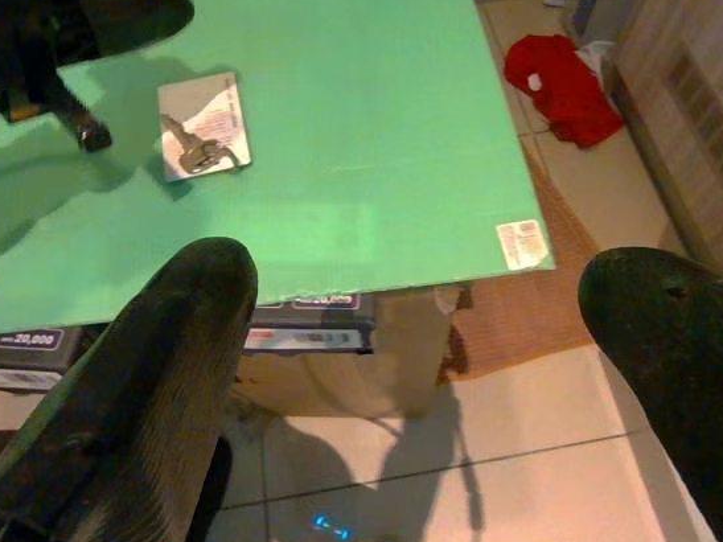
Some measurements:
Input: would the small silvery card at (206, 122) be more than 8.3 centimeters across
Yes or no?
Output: no
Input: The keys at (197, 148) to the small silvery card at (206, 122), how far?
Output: 2.1 centimeters
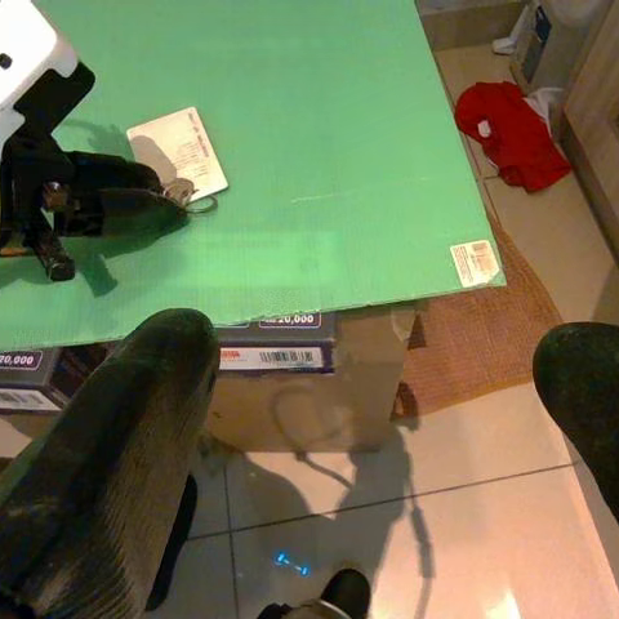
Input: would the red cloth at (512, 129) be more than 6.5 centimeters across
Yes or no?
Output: yes
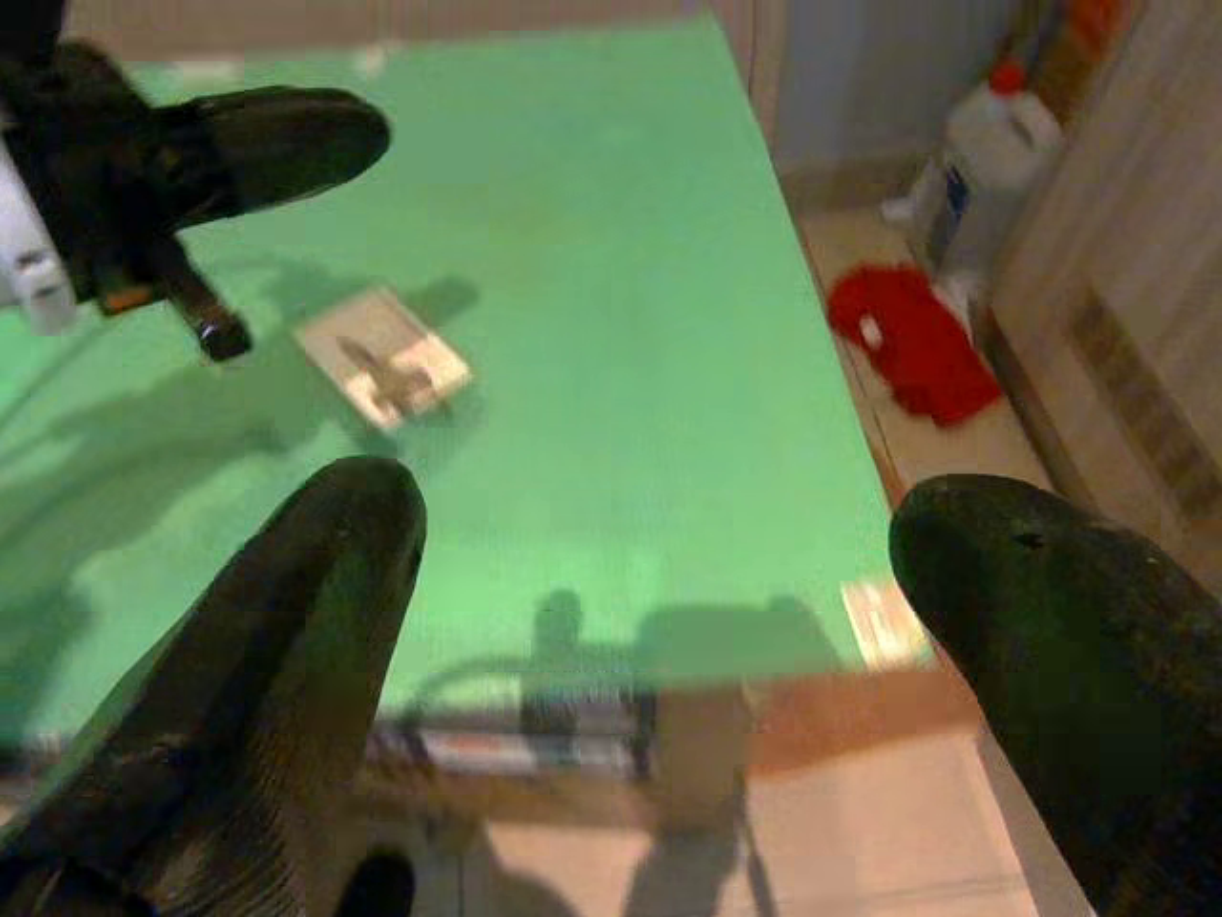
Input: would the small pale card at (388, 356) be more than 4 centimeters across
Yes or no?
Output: yes
